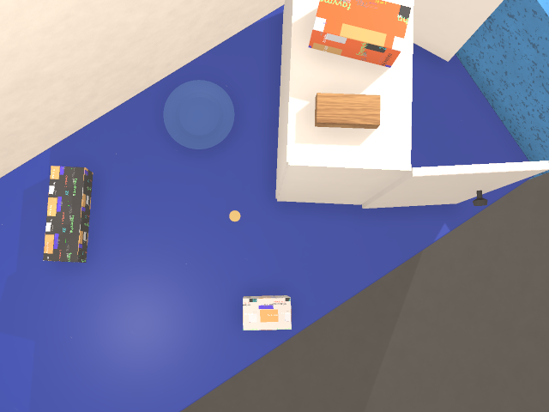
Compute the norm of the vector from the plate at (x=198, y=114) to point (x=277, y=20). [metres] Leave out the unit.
0.29
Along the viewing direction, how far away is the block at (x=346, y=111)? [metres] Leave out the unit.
0.97
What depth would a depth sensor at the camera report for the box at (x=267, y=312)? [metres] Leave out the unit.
1.26
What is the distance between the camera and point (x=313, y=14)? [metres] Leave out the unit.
1.01
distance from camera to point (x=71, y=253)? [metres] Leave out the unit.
1.35
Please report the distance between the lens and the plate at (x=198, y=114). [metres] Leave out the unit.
1.46
